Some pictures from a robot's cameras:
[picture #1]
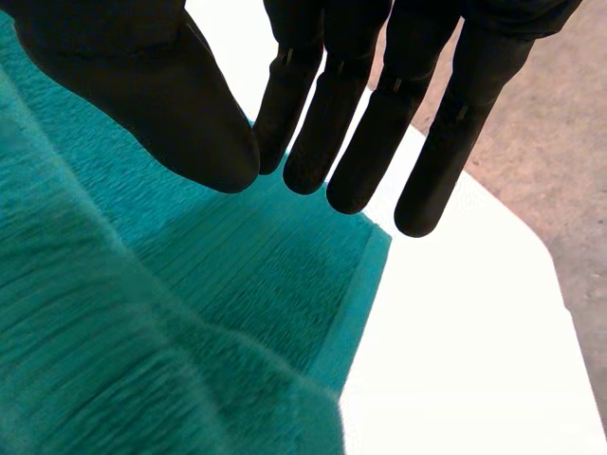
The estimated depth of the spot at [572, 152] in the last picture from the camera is 19.4 inches.
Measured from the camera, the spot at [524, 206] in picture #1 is 21.5 inches away.
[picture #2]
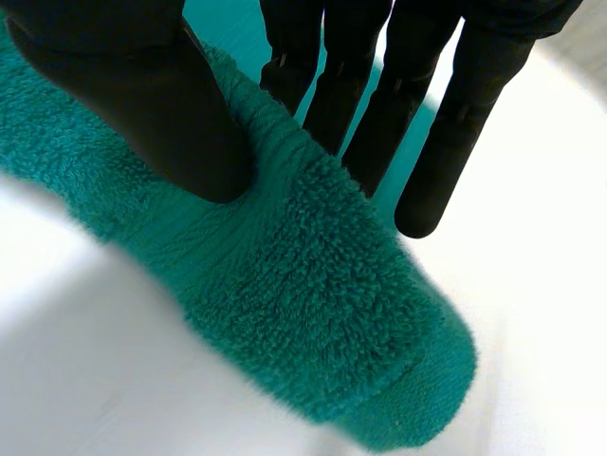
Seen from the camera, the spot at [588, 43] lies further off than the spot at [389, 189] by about 10.5 inches.
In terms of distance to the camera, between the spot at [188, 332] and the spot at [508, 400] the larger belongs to the spot at [508, 400].
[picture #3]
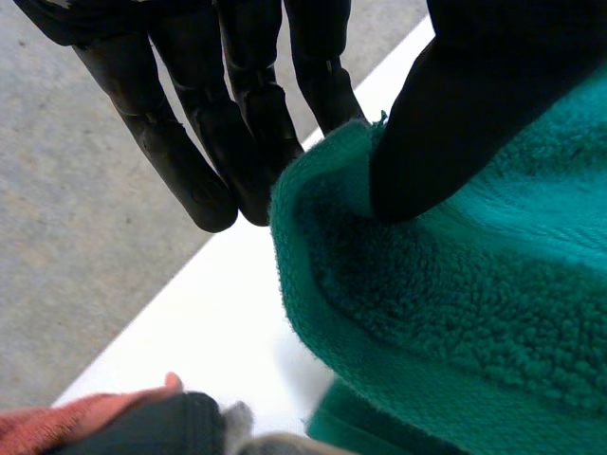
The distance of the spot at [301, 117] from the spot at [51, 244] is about 15.7 inches.
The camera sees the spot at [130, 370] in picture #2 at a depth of 4.7 inches.
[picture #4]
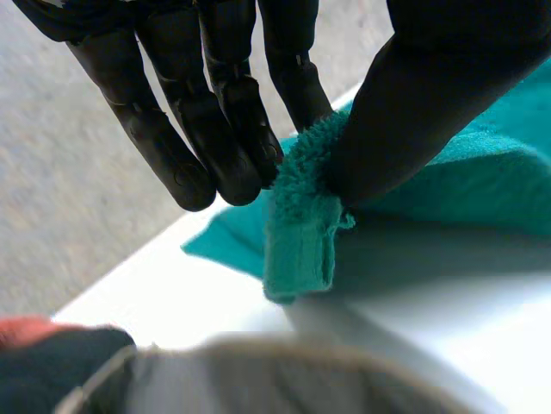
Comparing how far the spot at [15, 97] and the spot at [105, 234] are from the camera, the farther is the spot at [105, 234].
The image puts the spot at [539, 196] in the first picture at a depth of 21.0 inches.
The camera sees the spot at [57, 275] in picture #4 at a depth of 20.4 inches.
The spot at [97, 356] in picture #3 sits 20.0 inches from the camera.
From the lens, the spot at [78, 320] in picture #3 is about 19.3 inches away.
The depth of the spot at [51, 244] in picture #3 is 18.1 inches.
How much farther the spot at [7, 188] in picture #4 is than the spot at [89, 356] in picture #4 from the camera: 9.9 inches.
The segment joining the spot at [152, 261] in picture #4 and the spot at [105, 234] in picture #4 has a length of 4.5 inches.
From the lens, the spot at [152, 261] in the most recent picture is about 19.4 inches away.
